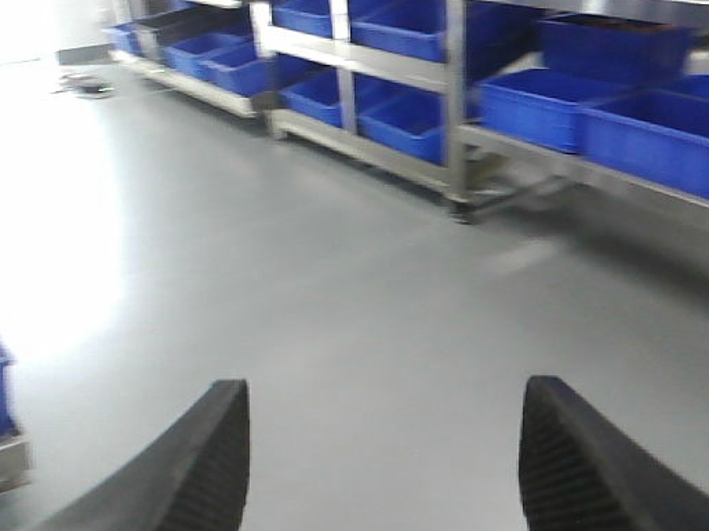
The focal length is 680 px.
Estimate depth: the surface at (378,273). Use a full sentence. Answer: The range from the camera to the surface at (378,273) is 2.31 m.
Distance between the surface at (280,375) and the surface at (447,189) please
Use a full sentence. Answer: The distance from the surface at (280,375) to the surface at (447,189) is 1.15 m.
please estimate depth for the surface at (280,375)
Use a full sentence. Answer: Relative to the camera, the surface at (280,375) sits at a depth of 1.86 m.
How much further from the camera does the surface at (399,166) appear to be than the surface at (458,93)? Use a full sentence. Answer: Compared with the surface at (458,93), the surface at (399,166) is farther from the lens by 0.44 m.
